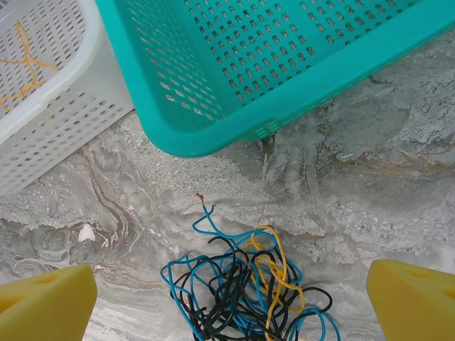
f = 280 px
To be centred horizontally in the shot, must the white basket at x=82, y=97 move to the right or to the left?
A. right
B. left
A
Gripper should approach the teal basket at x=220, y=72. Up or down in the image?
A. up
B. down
A
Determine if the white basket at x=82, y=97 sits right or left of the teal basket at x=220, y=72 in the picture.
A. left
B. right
A
